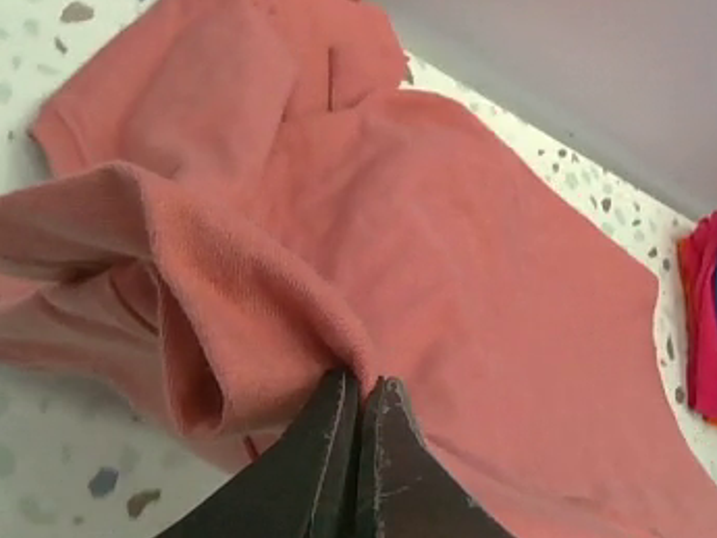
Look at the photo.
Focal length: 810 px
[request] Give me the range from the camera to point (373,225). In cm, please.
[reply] 52.2 cm.
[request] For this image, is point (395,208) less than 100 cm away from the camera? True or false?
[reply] True.
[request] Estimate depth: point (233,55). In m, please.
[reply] 0.485 m.
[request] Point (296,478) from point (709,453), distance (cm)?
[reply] 73.0 cm.
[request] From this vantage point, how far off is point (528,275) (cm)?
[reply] 64.0 cm.
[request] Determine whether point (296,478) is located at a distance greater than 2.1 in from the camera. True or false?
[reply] True.
